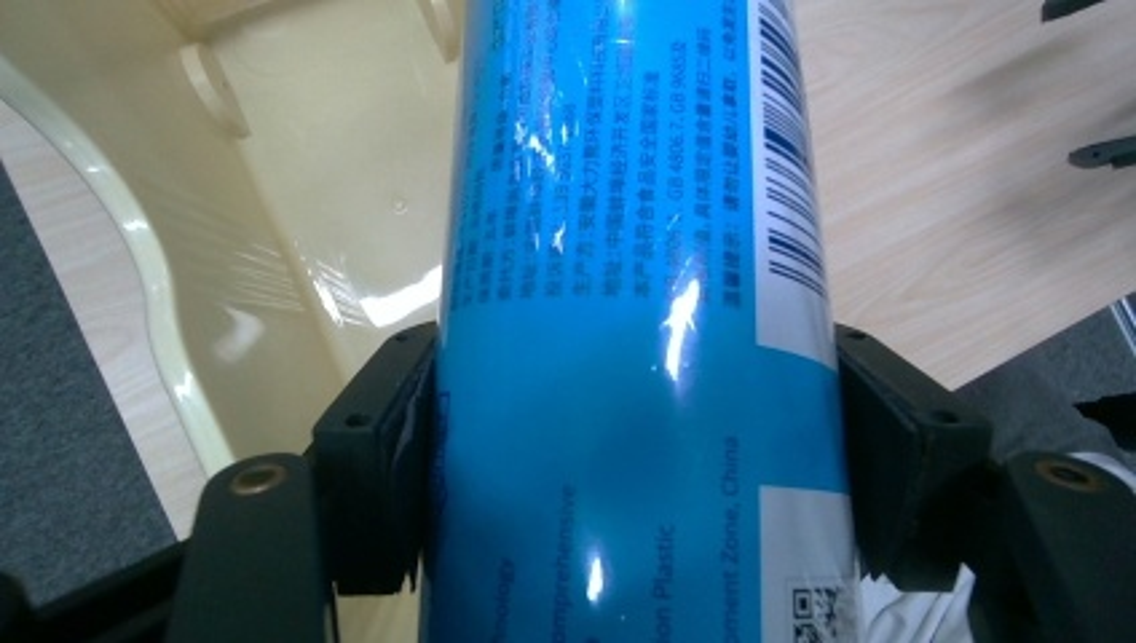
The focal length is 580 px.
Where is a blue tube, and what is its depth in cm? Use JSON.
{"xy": [641, 521], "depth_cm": 6.4}
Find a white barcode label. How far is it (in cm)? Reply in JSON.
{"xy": [794, 322], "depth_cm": 7.4}
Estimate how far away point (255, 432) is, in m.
0.201
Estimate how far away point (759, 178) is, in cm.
7.7
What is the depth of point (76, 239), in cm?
31.9
